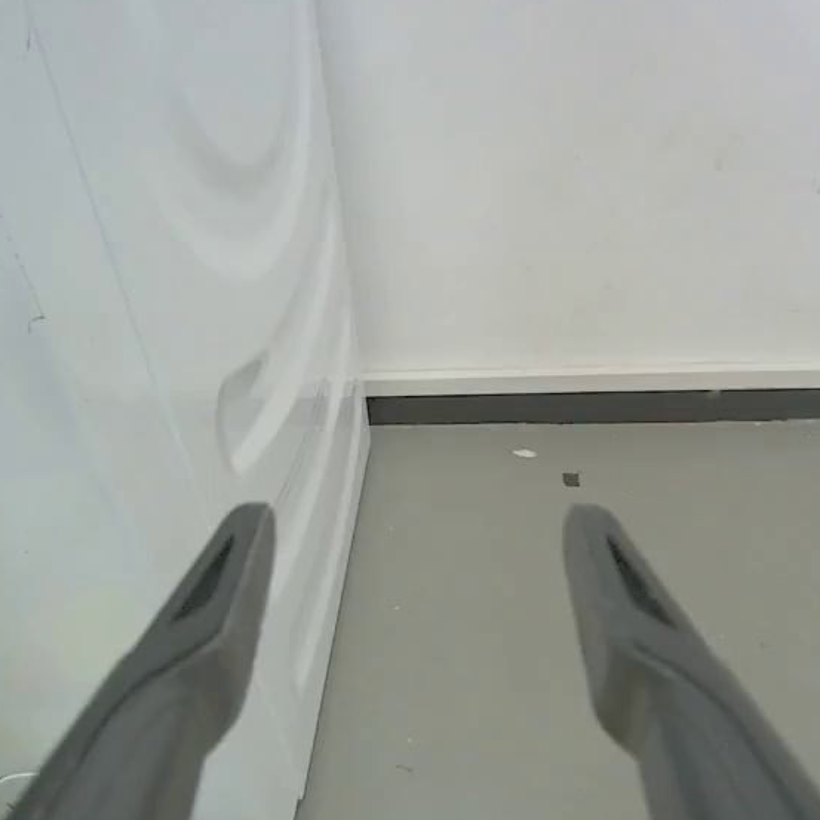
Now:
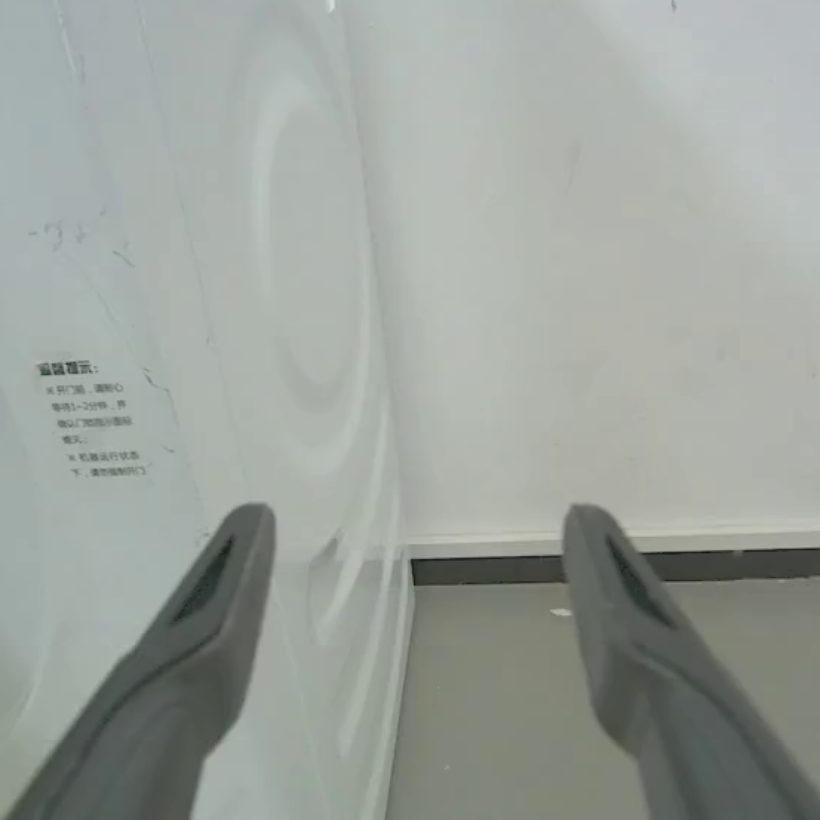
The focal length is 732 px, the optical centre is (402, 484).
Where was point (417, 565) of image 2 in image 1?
[373, 404]
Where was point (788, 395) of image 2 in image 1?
[788, 213]
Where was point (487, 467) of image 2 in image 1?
[449, 292]
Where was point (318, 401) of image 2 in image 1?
[230, 181]
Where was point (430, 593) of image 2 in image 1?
[387, 434]
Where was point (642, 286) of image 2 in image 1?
[635, 73]
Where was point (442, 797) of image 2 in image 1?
[390, 638]
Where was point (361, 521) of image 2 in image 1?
[296, 344]
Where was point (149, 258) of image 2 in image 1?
out of view
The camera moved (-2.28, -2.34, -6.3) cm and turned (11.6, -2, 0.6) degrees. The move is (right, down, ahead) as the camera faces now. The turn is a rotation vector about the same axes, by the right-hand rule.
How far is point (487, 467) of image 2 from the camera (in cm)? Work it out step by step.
In image 1: (449, 292)
Lens distortion: small
Without the rotation = (449, 292) rotated by (-11.6, 2, -0.6) degrees = (472, 443)
Parallax in y = 443 - 467 = -24 px
Pixels from centre = 443 - 484 = -41 px
Depth = (focal length * move down - pixels from centre * move ahead) / parallax = (732 * (-2.34) - (-41) * (-6.3)) / (-24) = (-1712.88 - 258.3) / (-24) = -1971.18 / (-24) = 82.1 cm
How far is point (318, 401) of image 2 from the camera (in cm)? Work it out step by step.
In image 1: (230, 181)
Lens distortion: small
Without the rotation = (230, 181) rotated by (-11.6, 2, -0.6) degrees = (264, 346)
Parallax in y = 346 - 401 = -55 px
Pixels from centre = 346 - 484 = -138 px
Depth = (focal length * move down - pixels from centre * move ahead) / parallax = (732 * (-2.34) - (-138) * (-6.3)) / (-55) = (-1712.88 - 869.4) / (-55) = -2582.28 / (-55) = 47.0 cm
